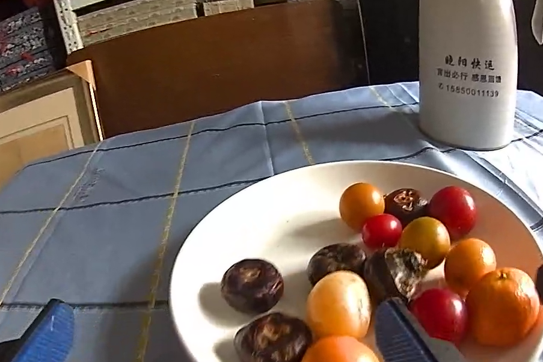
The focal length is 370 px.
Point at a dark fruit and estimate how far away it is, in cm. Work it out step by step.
Pixel: (251, 286)
Edges: (220, 286), (283, 286)
Size in pixels = 283 - 220 = 63 px
Real size ~ 4.0 cm
Distance from the camera = focal length * real size / size in pixels = 370 * 4.0 / 63 = 23.5 cm
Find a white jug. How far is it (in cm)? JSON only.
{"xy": [468, 23], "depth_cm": 31.6}
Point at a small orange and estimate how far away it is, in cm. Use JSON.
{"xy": [501, 302], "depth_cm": 14.9}
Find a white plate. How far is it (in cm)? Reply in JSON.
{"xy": [287, 215], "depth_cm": 31.4}
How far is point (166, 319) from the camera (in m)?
0.26
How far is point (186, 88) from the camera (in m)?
1.14
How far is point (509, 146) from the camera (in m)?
0.37
